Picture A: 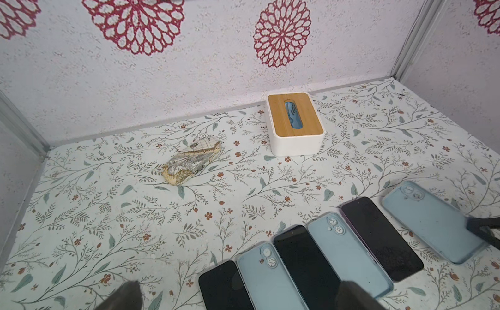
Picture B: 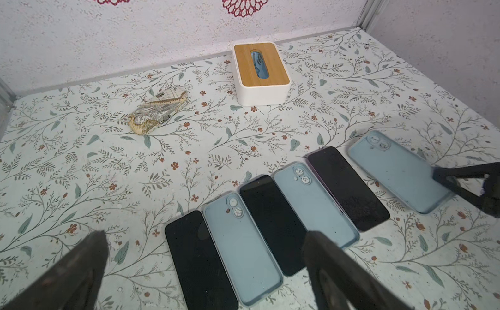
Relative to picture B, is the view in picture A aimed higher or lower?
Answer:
higher
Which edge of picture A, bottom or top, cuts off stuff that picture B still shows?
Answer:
bottom
